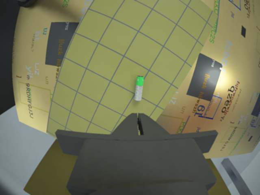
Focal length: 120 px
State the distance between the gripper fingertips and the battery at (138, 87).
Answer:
115 mm
